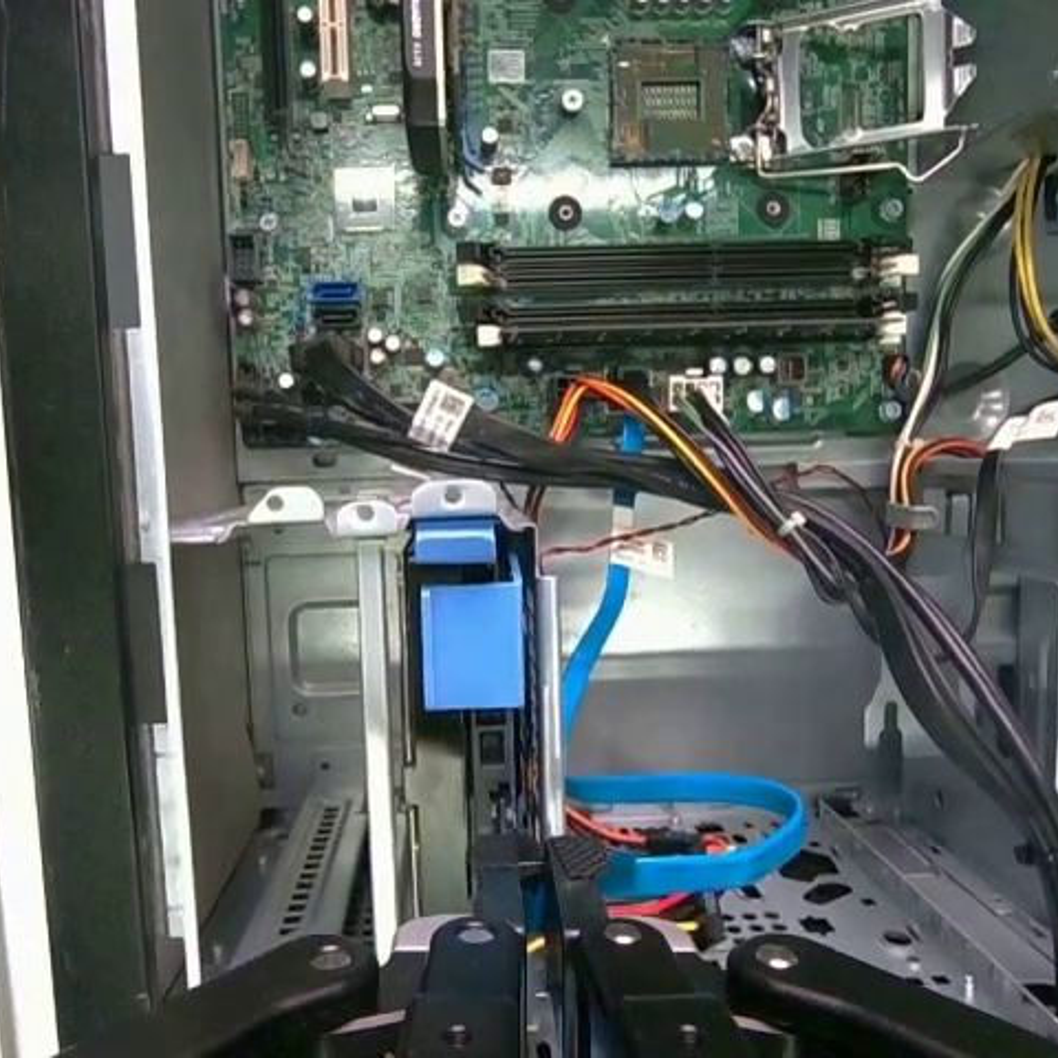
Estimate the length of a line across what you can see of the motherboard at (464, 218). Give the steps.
Real size ≈ 24.6 cm
Opposite edges: (225, 218), (907, 218)
Size in the image = 907 - 225 = 682 px
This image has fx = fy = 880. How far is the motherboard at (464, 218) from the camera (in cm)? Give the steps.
Distance from the camera = focal length * real size / size in the image = 880 * 24.6 / 682 = 31.7 cm
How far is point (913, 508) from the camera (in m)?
0.30
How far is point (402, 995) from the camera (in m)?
0.11
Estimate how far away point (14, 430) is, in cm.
16.0
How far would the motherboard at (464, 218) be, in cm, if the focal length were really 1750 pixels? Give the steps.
Distance from the camera = focal length * real size / size in the image = 1750 * 24.6 / 682 = 63.1 cm
